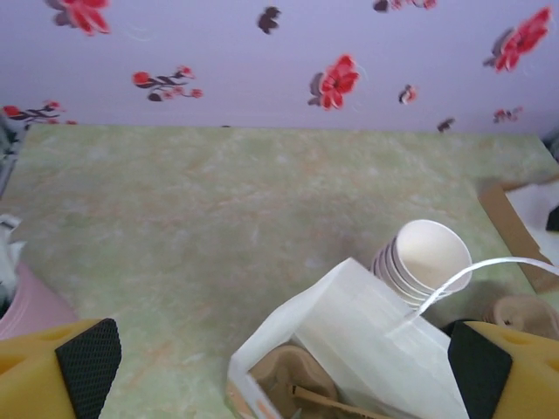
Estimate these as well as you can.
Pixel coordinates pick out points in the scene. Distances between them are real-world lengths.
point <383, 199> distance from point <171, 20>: 463 mm
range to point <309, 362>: 418 mm
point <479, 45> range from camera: 607 mm
